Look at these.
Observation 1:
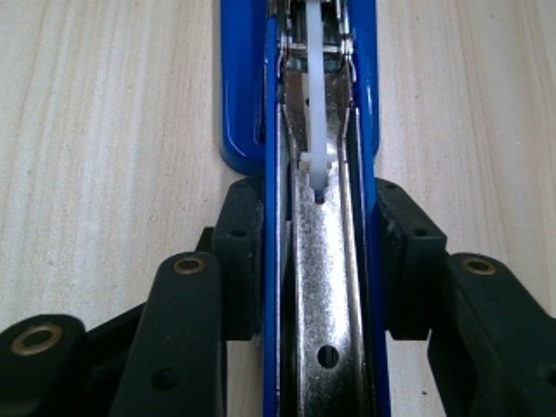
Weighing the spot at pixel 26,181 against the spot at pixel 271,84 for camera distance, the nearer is the spot at pixel 271,84.
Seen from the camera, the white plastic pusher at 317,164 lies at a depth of 0.078 meters.
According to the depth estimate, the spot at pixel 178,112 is 0.121 meters from the camera.
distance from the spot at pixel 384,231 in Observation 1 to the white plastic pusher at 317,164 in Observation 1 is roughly 0.019 meters
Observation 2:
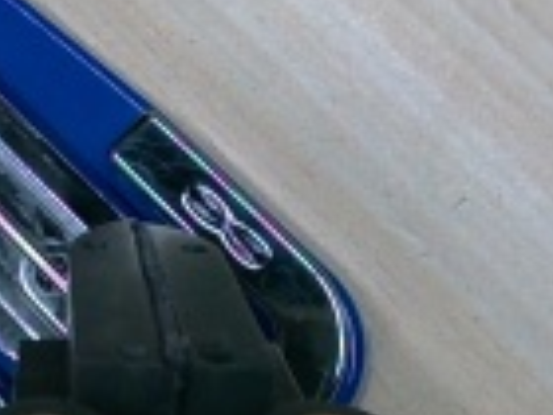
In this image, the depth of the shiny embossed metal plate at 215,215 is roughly 0.123 meters.
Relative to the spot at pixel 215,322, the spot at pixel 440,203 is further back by 0.055 meters.
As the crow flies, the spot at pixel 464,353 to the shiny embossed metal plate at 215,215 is 0.043 meters.
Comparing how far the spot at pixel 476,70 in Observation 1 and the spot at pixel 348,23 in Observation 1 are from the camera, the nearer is the spot at pixel 348,23 in Observation 1.
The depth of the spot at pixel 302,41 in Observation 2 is 0.144 meters.
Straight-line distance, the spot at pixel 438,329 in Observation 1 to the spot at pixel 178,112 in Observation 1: 0.097 meters.
